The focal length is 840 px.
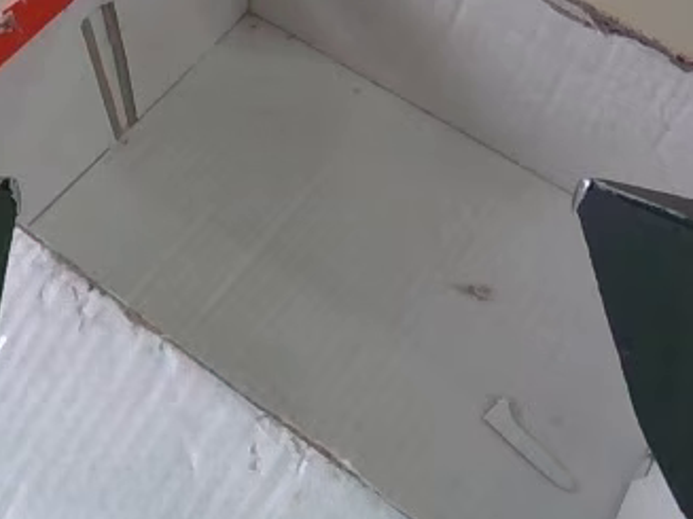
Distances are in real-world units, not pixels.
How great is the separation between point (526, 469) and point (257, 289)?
0.301 ft

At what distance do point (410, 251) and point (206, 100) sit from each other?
8.9 cm

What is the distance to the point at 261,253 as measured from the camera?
26.6cm

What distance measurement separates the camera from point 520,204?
28.6 centimetres

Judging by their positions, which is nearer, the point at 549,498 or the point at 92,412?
the point at 92,412

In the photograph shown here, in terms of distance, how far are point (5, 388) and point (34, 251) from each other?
2.9 cm

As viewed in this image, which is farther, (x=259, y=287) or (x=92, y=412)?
(x=259, y=287)

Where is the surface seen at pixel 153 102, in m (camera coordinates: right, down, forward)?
(-0.067, -0.055, 0.284)

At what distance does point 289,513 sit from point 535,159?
0.555 feet

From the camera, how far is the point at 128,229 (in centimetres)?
26.4

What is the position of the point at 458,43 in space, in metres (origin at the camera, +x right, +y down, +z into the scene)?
(0.034, -0.067, 0.262)

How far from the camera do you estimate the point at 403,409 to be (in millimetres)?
249

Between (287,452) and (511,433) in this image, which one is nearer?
(287,452)

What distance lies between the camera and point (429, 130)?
0.973 feet

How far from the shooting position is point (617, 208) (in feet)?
0.33

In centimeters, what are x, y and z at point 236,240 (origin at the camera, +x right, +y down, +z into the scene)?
(-3.6, -0.6, 26.7)

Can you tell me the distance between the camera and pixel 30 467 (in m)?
0.17

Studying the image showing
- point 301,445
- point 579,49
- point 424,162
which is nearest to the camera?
point 301,445

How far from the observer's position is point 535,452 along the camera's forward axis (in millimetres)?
249

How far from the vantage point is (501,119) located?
0.919ft

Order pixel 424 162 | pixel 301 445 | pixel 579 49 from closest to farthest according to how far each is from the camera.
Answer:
pixel 301 445, pixel 579 49, pixel 424 162

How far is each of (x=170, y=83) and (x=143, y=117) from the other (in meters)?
0.02

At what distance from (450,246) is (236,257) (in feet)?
0.22
